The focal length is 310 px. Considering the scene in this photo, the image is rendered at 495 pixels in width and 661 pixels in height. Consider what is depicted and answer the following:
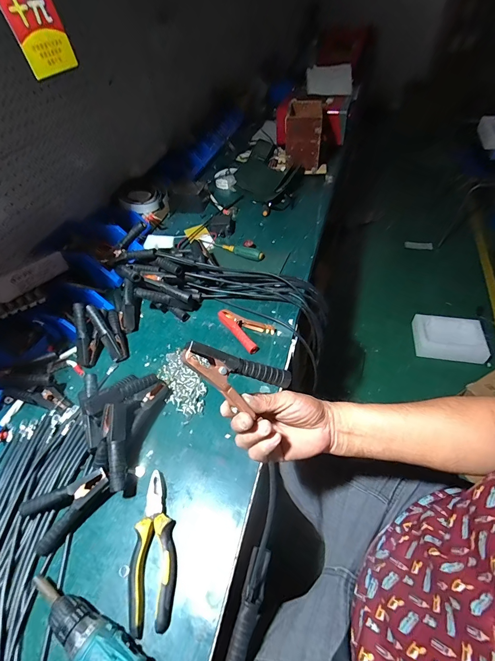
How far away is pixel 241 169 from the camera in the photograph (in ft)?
4.177

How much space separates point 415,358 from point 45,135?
5.507 feet

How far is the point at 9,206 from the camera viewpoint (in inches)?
29.86

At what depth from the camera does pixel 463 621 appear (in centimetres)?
22.9

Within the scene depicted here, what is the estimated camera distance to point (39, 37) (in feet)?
1.467

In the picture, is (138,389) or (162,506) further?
(138,389)

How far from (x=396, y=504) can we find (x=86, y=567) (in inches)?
18.81

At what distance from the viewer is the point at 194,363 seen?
33.5 cm

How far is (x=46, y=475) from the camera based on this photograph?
0.540 metres

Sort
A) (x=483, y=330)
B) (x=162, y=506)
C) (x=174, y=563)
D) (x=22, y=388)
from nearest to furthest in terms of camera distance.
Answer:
(x=174, y=563) < (x=162, y=506) < (x=22, y=388) < (x=483, y=330)

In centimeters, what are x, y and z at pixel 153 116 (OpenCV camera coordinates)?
(-34.1, -78.0, 112.6)

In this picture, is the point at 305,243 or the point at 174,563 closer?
the point at 174,563

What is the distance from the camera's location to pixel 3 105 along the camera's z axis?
2.288 ft

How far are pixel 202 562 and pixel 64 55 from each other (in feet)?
2.652

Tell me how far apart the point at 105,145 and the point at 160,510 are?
1090 mm

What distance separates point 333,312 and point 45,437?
1.425 m

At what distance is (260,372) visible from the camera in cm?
37.2

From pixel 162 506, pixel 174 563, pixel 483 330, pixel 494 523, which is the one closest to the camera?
pixel 494 523

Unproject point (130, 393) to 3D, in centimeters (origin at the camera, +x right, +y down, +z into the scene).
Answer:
(-22.0, 11.7, 57.9)

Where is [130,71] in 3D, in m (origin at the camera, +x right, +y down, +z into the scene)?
(-0.380, -0.842, 1.005)

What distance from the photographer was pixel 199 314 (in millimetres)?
775

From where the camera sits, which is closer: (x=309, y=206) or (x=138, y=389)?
(x=138, y=389)

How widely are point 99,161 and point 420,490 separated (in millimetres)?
1222
